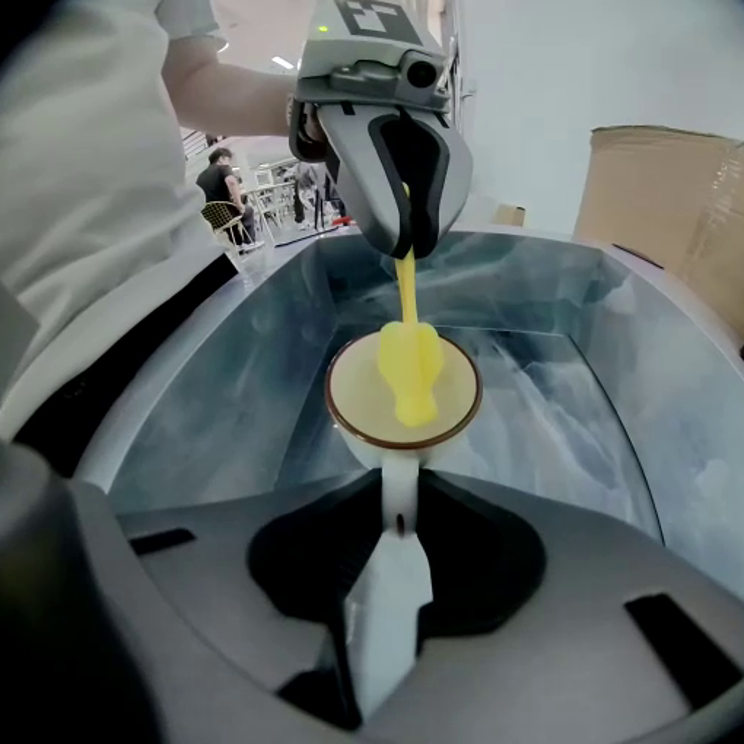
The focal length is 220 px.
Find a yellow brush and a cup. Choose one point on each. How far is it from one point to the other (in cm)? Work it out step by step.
Yellow brush: at (407, 372), depth ≈ 11.6 cm
Cup: at (356, 412), depth ≈ 10.9 cm
Difference across the image ≈ 3.3 cm
Depth difference = 11.6 - 10.9 = 0.7 cm
Total distance = √(difference across the image² + depth difference²) = √(3.3² + 0.7²) = 3.4 cm
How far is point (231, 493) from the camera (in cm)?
10.5
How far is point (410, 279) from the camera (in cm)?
11.3
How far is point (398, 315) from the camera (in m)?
0.28
